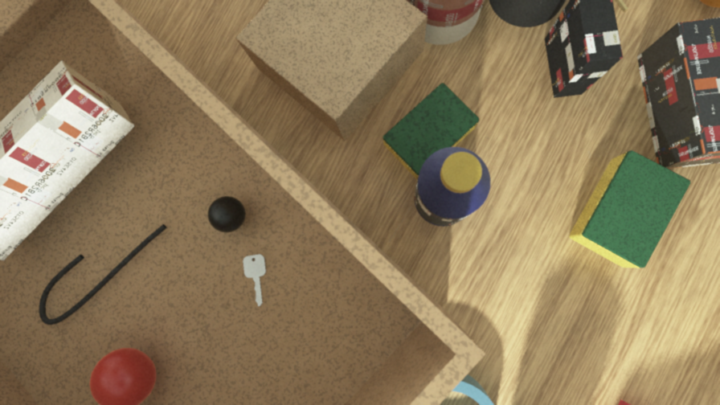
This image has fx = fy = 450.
distance the box at column 582, row 46 to the ball at column 227, row 214:
0.383 meters.
measured depth of the box at column 582, row 46:
0.418 meters.
range to pixel column 375, row 333:
0.483 meters.
